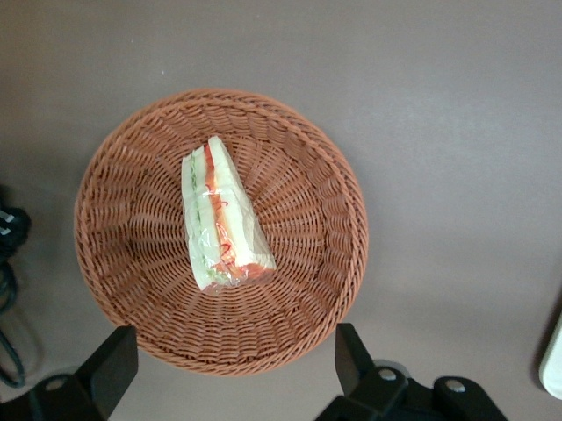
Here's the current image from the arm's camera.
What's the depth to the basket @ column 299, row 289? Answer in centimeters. Maybe 38.8 cm.
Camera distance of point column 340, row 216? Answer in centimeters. It's about 34.3 cm away.
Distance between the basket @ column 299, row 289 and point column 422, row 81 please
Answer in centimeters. 26.1 cm or so.
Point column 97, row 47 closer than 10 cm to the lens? no
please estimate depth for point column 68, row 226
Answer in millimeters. It's roughly 391 mm from the lens.
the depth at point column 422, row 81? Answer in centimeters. It's about 35.4 cm away.
